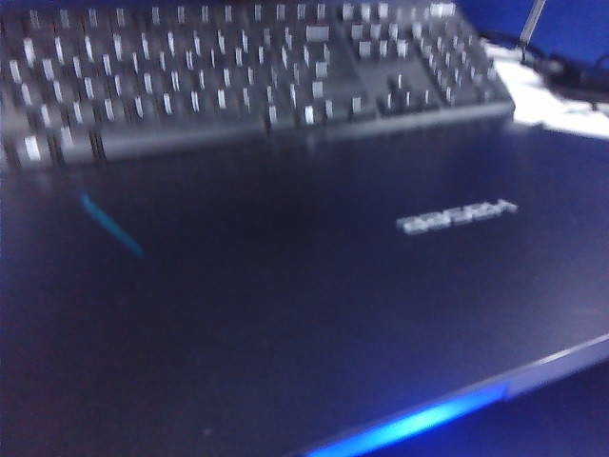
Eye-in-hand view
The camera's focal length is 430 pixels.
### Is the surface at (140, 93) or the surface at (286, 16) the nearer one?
the surface at (140, 93)

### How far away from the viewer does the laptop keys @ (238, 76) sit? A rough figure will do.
0.33 m

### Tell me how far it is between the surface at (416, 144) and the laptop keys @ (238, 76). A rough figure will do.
0.15 m

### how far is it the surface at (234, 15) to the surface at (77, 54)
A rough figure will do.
0.13 m

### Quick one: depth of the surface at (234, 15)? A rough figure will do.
0.36 m

